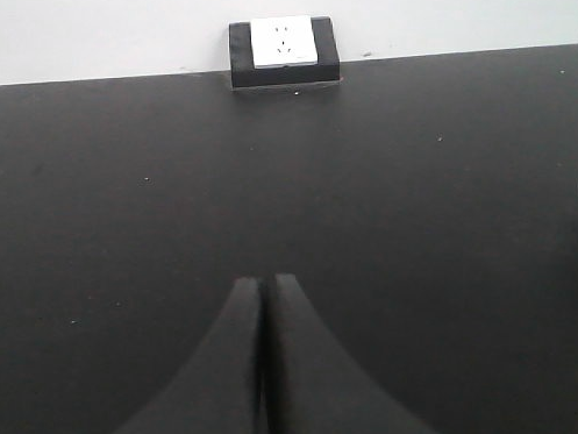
Prompt: The spot at [395, 13] from the spot at [525, 303], distance?
[A] 56.6 cm [B] 95.7 cm
Response: A

Prompt: The spot at [94, 432] from the spot at [397, 332], distance?
[A] 31.5 cm [B] 17.1 cm
Response: B

Prompt: The spot at [206, 364] from the spot at [414, 151], distance?
[A] 26.8 cm [B] 49.8 cm [C] 92.4 cm
Response: B

Prompt: How far away does the spot at [94, 432] sit from the point where this was shot?
[A] 18.6 cm [B] 44.4 cm [C] 28.8 cm [D] 68.5 cm
Response: C

